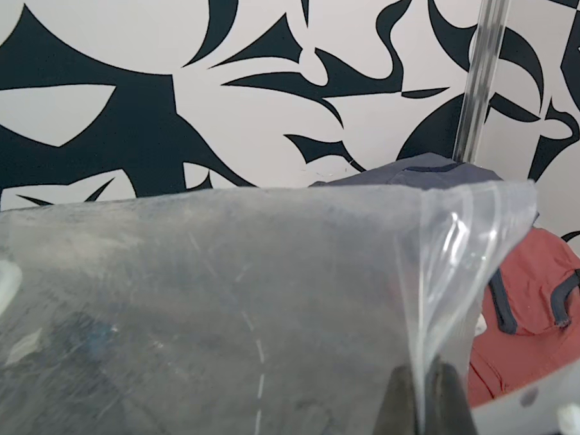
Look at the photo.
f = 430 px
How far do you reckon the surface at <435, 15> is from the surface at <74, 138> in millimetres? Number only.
515
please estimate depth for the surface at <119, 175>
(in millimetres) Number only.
585
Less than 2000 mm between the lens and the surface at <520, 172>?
Yes
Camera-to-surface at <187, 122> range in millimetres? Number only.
581
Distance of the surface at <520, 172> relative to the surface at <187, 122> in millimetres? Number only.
551
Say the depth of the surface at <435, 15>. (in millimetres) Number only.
639
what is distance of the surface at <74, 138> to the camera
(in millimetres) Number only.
546
